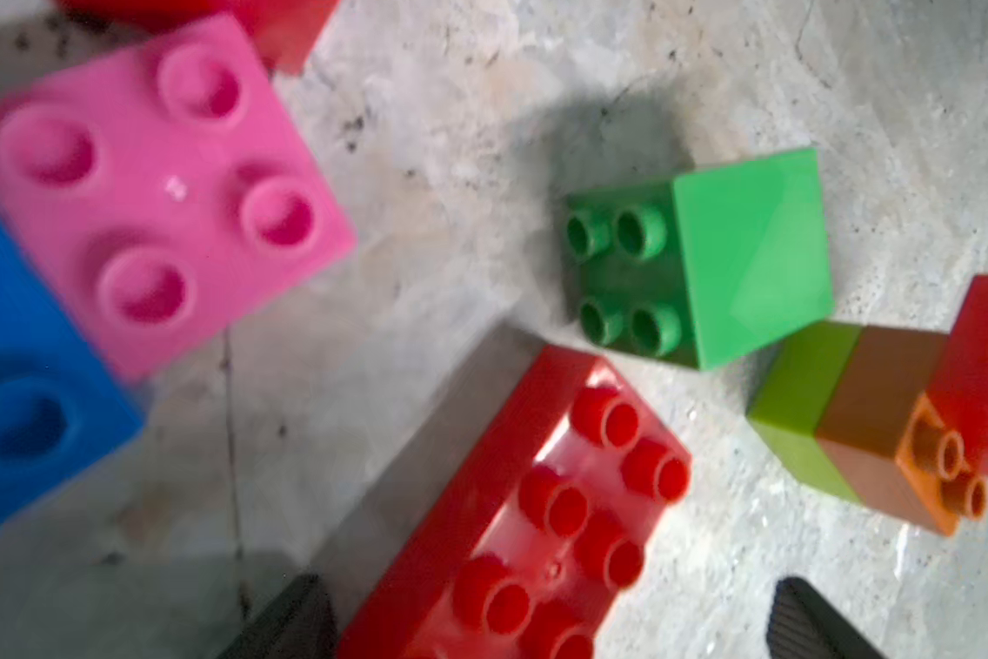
In OpenGL-style texture coordinates with v = 0 at the bottom of the image, which has the smaller v, the green brick at pixel column 702, row 249 or the long red lego at pixel column 470, row 637?
the long red lego
If the image were flipped so that up becomes down, which side of the long red lego at pixel column 470, row 637 would the green brick at pixel column 702, row 249 be on, right or left?
right
Scanning the photo bottom row first and moving up, which gets encountered earlier, the long red lego at pixel column 470, row 637 or the green brick at pixel column 702, row 249?
the long red lego
Which way should the green brick at pixel column 702, row 249 slide to reach the nearer side edge of the photo, right or left?
right
